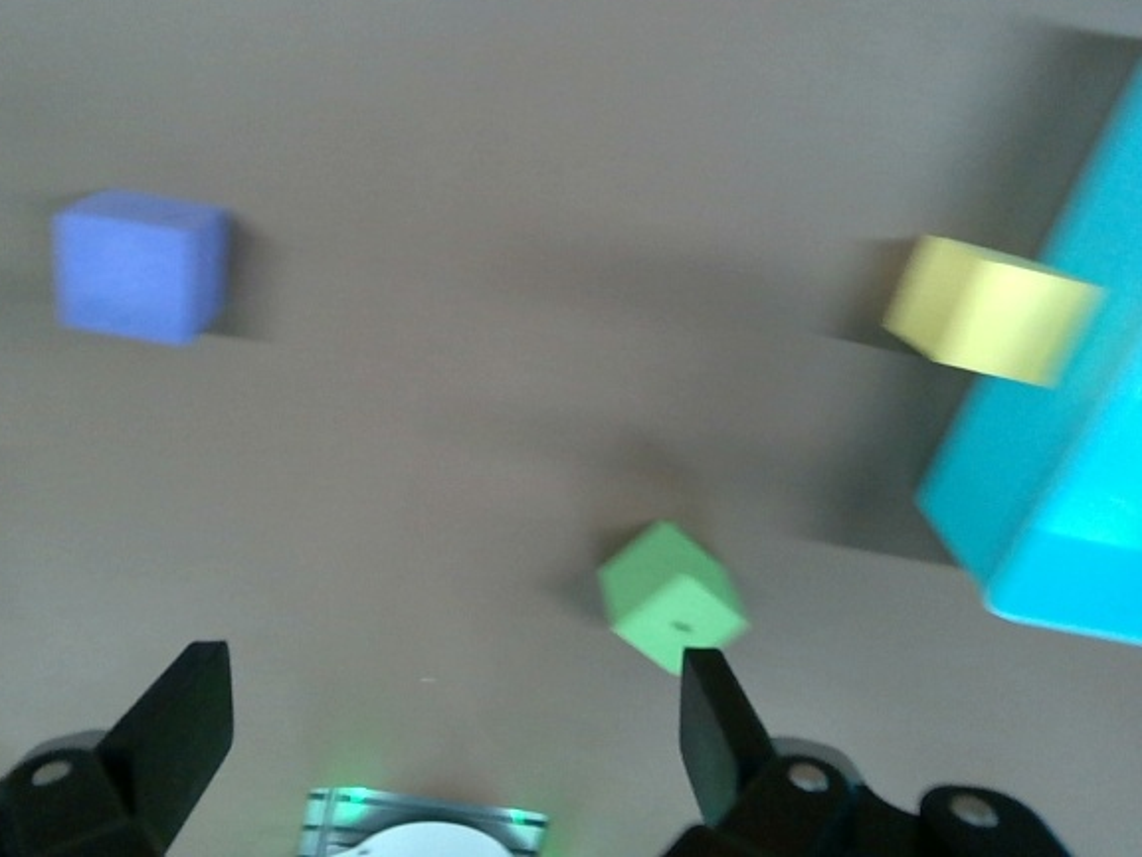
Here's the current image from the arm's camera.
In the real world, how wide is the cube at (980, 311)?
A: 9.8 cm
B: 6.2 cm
B: 6.2 cm
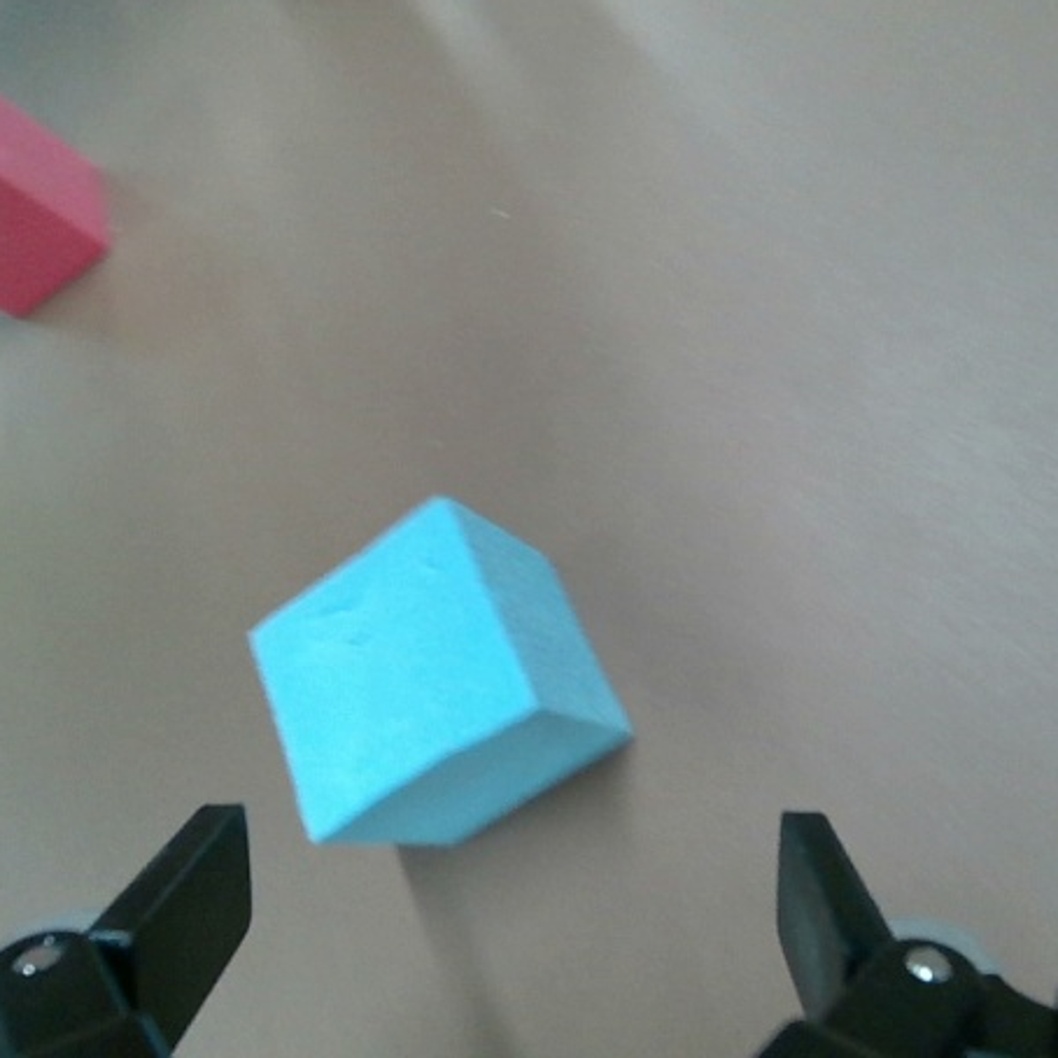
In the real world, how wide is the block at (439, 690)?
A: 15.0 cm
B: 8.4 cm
B: 8.4 cm
